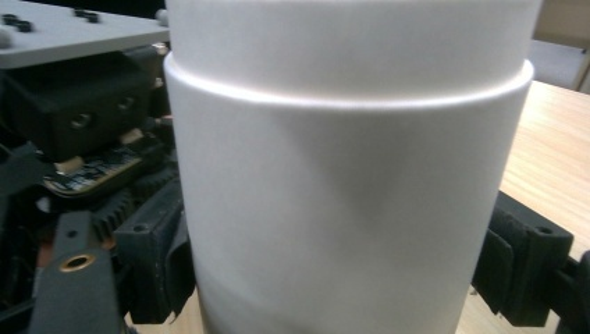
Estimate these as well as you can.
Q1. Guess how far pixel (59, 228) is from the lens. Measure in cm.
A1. 10.2 cm

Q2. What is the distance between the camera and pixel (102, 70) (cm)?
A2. 10.5 cm

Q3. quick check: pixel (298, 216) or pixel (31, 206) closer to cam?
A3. pixel (298, 216)

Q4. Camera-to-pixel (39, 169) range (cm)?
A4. 11.5 cm

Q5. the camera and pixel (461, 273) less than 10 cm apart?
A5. yes

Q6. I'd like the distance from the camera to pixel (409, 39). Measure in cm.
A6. 3.7 cm

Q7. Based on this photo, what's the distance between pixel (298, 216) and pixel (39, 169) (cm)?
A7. 11.9 cm

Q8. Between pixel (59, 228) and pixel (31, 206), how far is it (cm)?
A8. 2.1 cm

